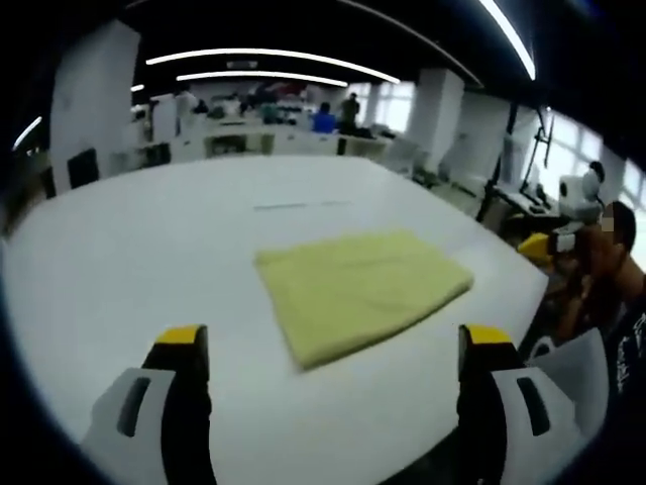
| distance camera to the yellow garment at pixel [360, 291] | 33 centimetres |
| distance camera to the surface at [235, 199] | 55 centimetres |
| distance camera to the surface at [393, 82] | 448 centimetres |
